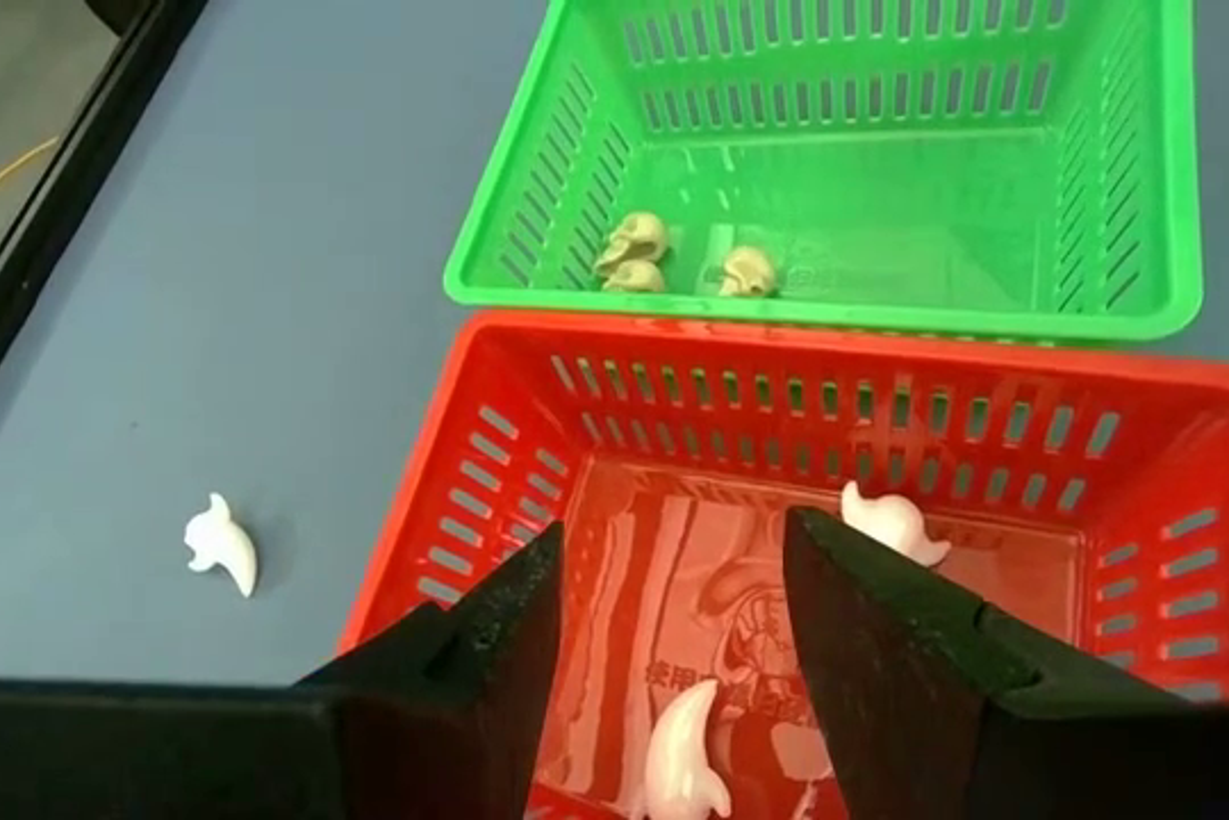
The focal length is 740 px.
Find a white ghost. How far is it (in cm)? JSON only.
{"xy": [221, 545], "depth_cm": 23.2}
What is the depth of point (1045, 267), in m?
0.19
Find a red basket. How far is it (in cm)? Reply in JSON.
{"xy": [1095, 468], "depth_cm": 14.1}
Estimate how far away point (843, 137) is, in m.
0.23
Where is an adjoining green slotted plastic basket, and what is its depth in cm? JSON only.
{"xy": [929, 144], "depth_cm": 21.6}
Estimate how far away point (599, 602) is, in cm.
19.0
